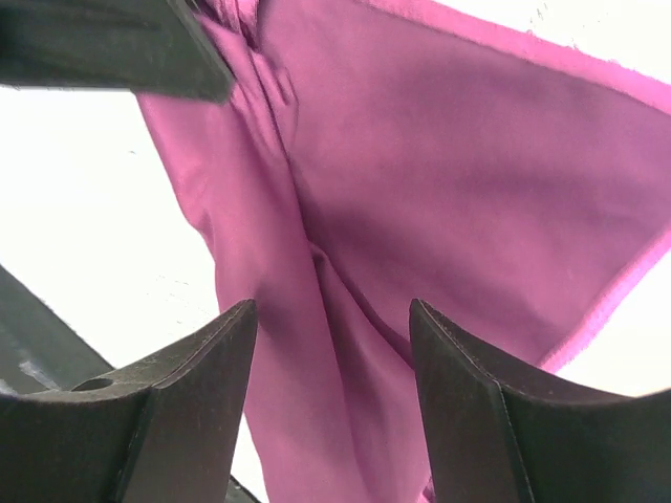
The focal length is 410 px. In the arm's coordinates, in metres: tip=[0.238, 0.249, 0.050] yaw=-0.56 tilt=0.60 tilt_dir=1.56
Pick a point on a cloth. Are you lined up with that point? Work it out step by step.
Cloth: pixel (402, 151)
Spot straight below the gripper: (361, 271)
Gap right in the picture ≈ 0.016 m
Gap up in the picture ≈ 0.052 m
Picture right, in the arm's axes = (cos(yaw), sin(yaw)) = (cos(-0.56), sin(-0.56)) = (0.847, -0.531)
Picture up, in the arm's axes = (-sin(yaw), cos(yaw)) = (0.531, 0.847)
Move = gap right × picture right + gap up × picture up = 0.016 × (0.847, -0.531) + 0.052 × (0.531, 0.847) = (0.041, 0.036) m
Target = tip + move = (0.238, 0.249) + (0.041, 0.036) = (0.279, 0.285) m
Length of the move = √(0.041² + 0.036²) = 0.055 m
Lined up (within 0.02 m)? 0.055 ≥ 0.02, so no
